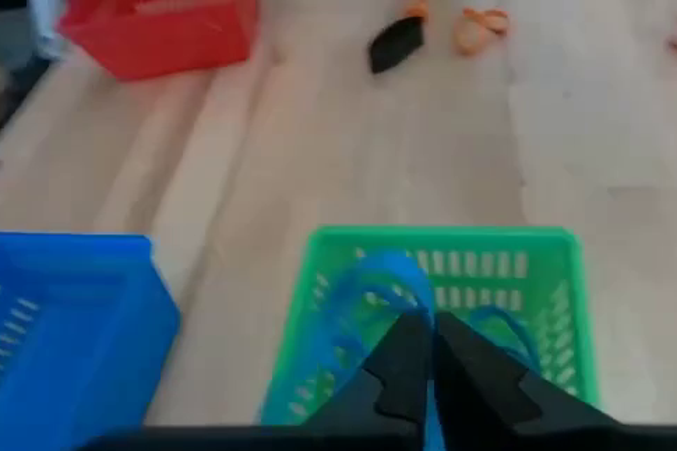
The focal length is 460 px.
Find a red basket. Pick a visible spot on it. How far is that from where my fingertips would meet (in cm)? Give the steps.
Where the fingertips would meet: at (429, 330), depth ~ 10.9 cm
Red basket: at (147, 37), depth ~ 36.1 cm
Forward = object depth - fingertip depth = 36.1 - 10.9 = 25.2 cm
Right of the fingertips ~ -20.2 cm
Down from the fingertips ~ -19.2 cm
Total distance = sqrt(forward**2 + right**2 + down**2) = sqrt(25.2**2 + (-20.2)**2 + (-19.2)**2) = 37.6 cm
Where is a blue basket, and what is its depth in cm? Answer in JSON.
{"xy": [59, 314], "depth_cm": 26.2}
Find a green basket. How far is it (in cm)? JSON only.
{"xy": [510, 267], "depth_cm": 19.7}
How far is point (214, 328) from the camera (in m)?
0.25
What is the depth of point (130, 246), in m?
0.21
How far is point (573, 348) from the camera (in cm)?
16.2
